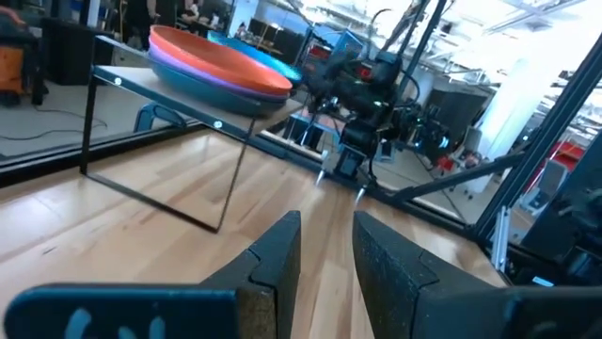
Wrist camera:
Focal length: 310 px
[request] Align with the purple plate near (212, 76): left or right?
1) left
2) right
[reply] 1
[request] How far to go forward till I'm level with the purple plate near (212, 76)?
1) 25 cm
2) 42 cm
3) 114 cm
4) 69 cm
[reply] 1
[request] Need the vertical delta between the gripper's pointing axis and the purple plate near (212, 76) in gripper coordinates.
1) 4 cm up
2) 4 cm down
[reply] 1
